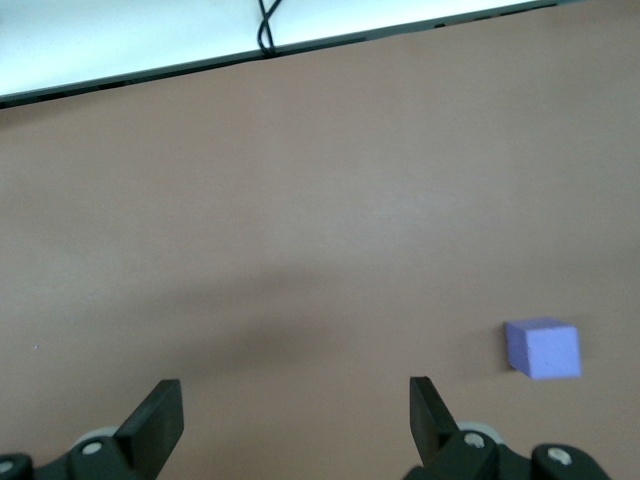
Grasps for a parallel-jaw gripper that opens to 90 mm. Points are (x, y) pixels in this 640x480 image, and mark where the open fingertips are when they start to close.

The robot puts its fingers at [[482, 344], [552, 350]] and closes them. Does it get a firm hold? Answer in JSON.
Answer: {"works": false, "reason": "finger_hits_object"}

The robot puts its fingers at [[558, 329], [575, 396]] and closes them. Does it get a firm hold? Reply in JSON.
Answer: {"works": false, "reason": "finger_hits_object"}

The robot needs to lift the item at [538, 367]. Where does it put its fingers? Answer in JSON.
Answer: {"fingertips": [[532, 312], [542, 380]]}

